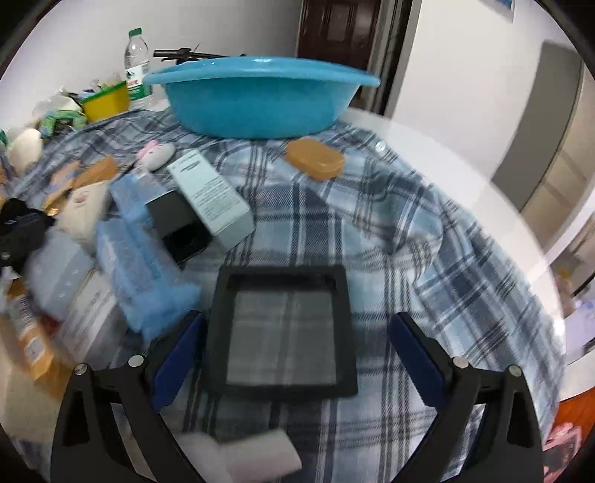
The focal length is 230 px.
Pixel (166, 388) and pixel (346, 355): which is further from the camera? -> pixel (346, 355)
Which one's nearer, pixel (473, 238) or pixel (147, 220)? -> pixel (147, 220)
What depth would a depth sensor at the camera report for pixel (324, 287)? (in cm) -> 13.2
